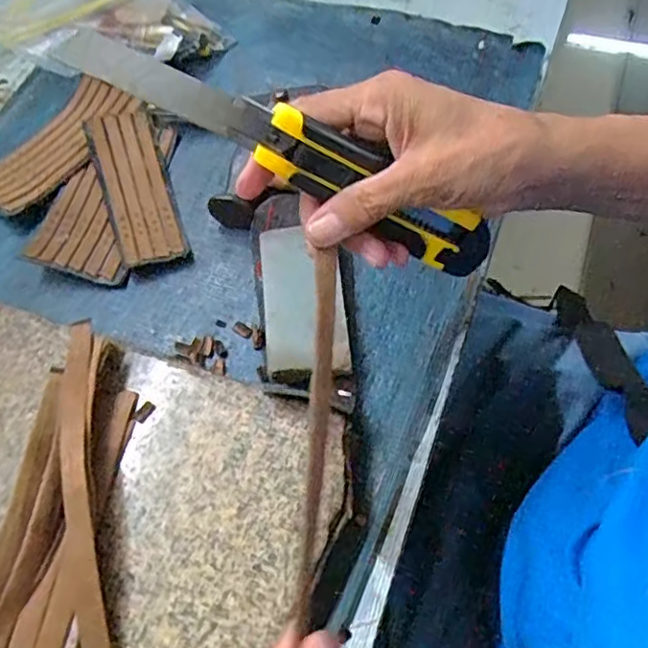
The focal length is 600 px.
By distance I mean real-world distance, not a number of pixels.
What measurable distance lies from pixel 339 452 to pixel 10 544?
173 millimetres

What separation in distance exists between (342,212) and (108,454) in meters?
0.187

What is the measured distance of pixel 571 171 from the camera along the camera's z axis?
0.277 metres

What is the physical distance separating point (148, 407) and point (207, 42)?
0.308 m

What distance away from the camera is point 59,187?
439 millimetres

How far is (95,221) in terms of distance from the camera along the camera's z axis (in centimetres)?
43.1

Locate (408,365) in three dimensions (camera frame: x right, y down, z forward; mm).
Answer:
(53, 26, 374)

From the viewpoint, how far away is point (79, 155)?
17.65 inches

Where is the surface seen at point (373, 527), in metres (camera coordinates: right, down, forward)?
(0.027, 0.112, 0.331)

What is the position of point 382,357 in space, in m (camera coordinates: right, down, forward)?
(0.037, 0.021, 0.377)

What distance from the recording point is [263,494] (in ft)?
1.052

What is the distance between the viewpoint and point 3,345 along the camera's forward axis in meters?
0.371

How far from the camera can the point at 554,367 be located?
0.478 meters

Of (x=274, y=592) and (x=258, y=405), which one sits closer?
(x=274, y=592)

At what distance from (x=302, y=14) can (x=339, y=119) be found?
0.274 m

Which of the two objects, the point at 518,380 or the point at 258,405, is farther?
the point at 518,380

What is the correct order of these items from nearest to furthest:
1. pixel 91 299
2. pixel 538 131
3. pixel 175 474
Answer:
pixel 538 131 < pixel 175 474 < pixel 91 299

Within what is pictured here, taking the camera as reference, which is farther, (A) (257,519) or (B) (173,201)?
(B) (173,201)

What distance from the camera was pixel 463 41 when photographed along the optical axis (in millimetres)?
469

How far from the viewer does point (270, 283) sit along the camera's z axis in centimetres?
38.4

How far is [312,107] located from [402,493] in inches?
8.34

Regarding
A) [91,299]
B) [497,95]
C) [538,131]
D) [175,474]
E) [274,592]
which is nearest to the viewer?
[538,131]

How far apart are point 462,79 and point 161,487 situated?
1.237ft
